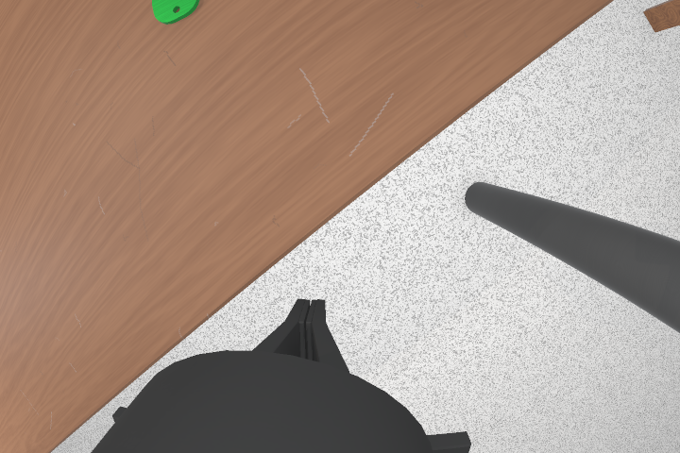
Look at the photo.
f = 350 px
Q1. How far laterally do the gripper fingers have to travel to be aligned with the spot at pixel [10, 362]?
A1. left by 28.2 centimeters

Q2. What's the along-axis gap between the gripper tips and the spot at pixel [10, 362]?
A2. 0.5 centimeters

